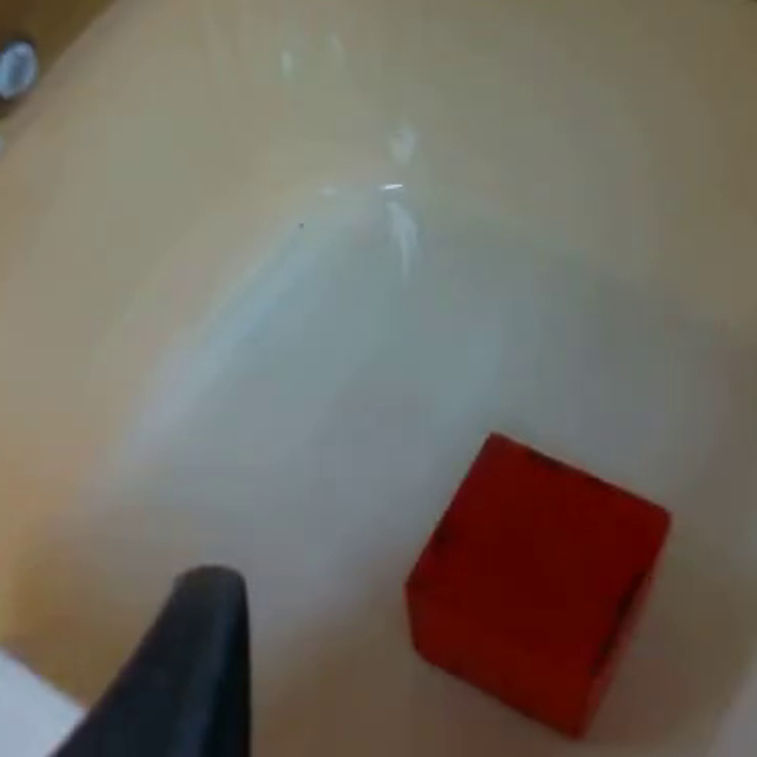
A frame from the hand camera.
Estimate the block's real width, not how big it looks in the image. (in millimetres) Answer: Approx. 49 mm
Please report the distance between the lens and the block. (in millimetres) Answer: Approx. 291 mm
